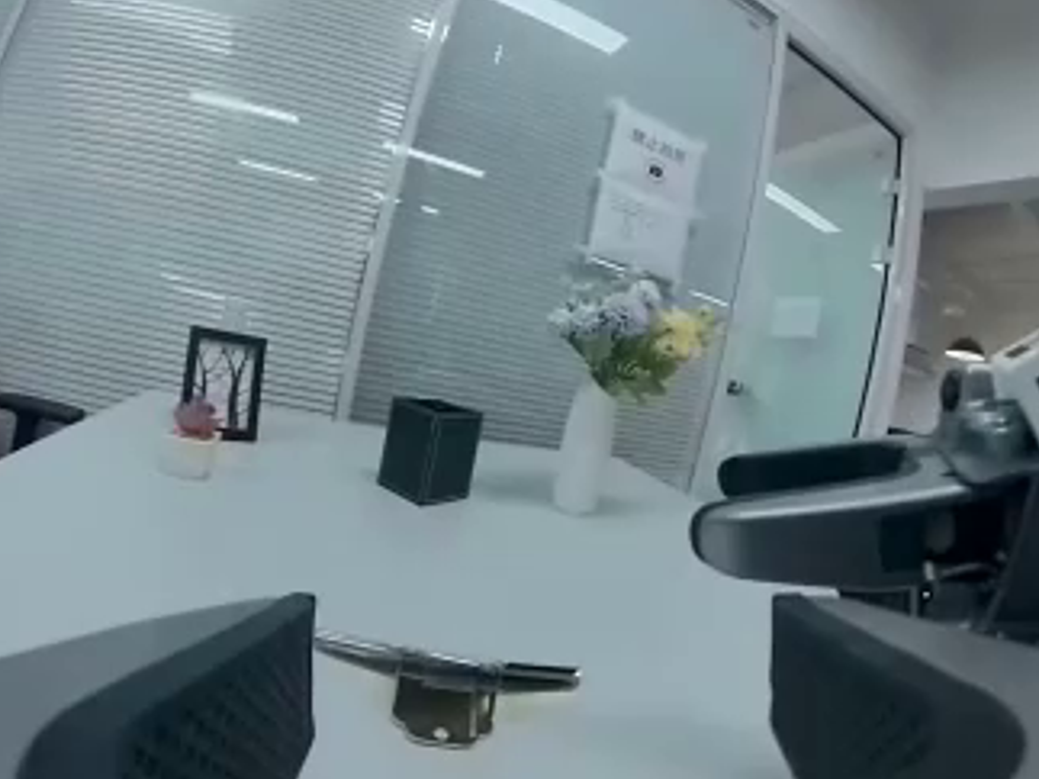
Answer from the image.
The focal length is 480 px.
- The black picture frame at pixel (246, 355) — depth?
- roughly 0.641 metres
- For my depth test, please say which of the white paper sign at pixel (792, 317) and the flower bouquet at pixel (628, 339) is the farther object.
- the white paper sign
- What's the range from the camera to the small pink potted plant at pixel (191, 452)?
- roughly 0.449 metres
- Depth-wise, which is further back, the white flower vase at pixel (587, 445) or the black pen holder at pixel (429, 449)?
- the white flower vase
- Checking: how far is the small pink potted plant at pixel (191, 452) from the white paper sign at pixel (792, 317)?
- roughly 1.885 metres
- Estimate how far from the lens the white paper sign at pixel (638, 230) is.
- roughly 1.339 metres
